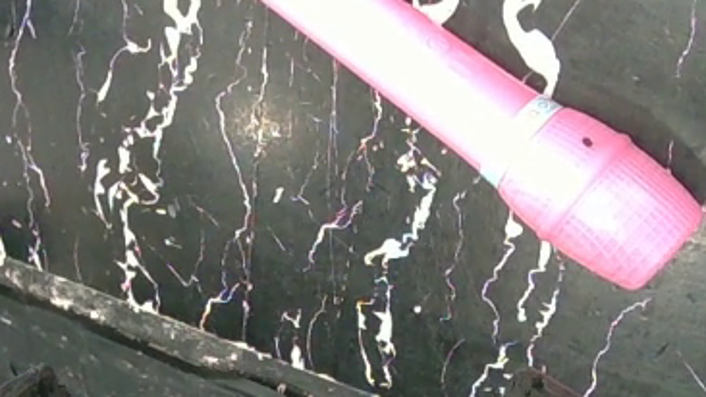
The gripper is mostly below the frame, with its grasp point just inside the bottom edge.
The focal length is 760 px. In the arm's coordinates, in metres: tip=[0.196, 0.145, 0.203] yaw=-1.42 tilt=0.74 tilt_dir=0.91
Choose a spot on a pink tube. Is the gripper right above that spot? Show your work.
Pink tube: at (595, 197)
Going straight down, the gripper lands at: (513, 211)
Error right in the image ≈ 0.028 m
Error up in the image ≈ 0.010 m
Image right, in the arm's axes = (cos(yaw), sin(yaw)) = (cos(-1.42), sin(-1.42)) = (0.150, -0.989)
Image up, in the arm's axes = (-sin(yaw), cos(yaw)) = (0.989, 0.150)
Move = error right × image right + error up × image up = 0.028 × (0.150, -0.989) + 0.010 × (0.989, 0.150) = (0.014, -0.026) m
Target = tip + move = (0.196, 0.145) + (0.014, -0.026) = (0.210, 0.119) m
Length of the move = √(0.014² + (-0.026)²) = 0.030 m
Lined up (within 0.02 m)? 0.030 ≥ 0.02, so no
